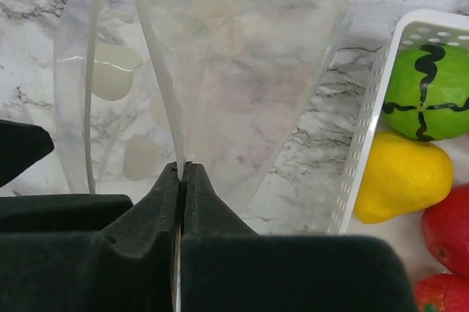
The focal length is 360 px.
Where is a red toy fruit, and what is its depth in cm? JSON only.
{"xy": [459, 225], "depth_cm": 27.4}
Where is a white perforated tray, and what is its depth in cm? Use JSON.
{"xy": [422, 26], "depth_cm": 27.3}
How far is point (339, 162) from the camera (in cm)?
35.4
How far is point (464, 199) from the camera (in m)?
0.282
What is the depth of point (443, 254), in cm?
29.3
